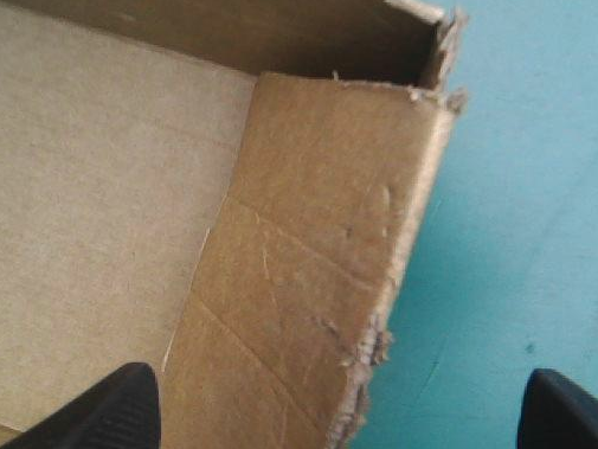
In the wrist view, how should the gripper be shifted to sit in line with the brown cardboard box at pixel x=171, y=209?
Roughly 69 mm left and 5 mm up.

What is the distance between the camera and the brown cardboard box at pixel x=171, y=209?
Around 241 mm.

